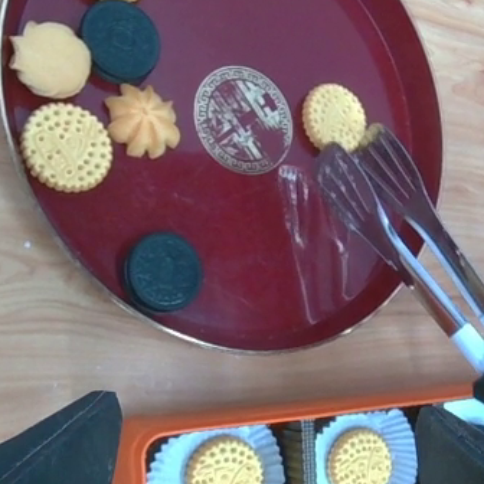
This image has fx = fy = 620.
**Question:** Width across the golden cookie near (64, 143), please. [metres]
**Answer:** about 0.048 meters

**Question:** How far from the golden cookie near (64, 143) is the red tray near (300, 283)? [metres]
**Answer:** about 0.170 meters

**Question:** Tell me which of the golden cookie near (64, 143) and the red tray is more distant from the lens.
**Answer:** the red tray

